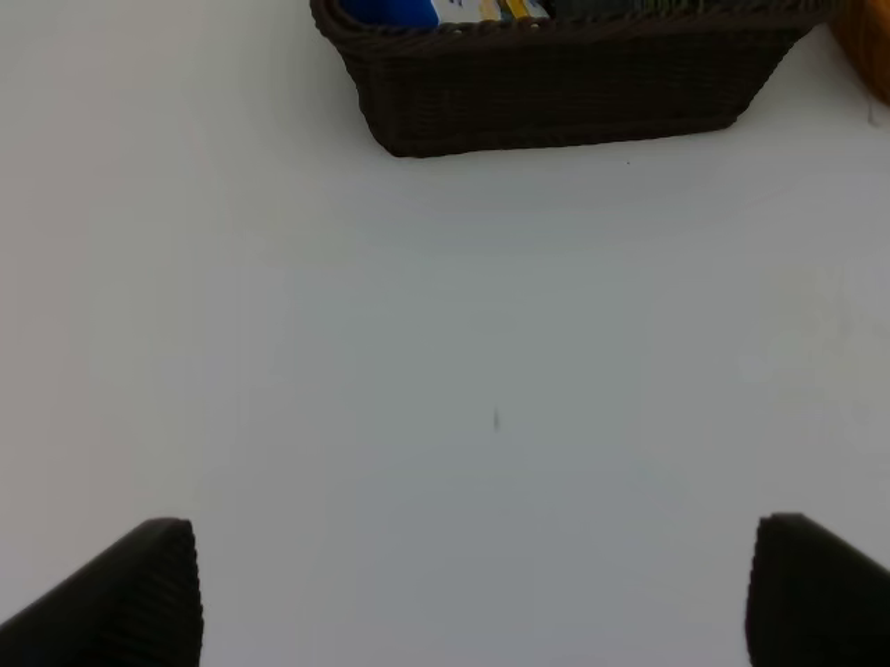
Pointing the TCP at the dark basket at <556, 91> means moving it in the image up.
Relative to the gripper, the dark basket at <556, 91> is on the right.
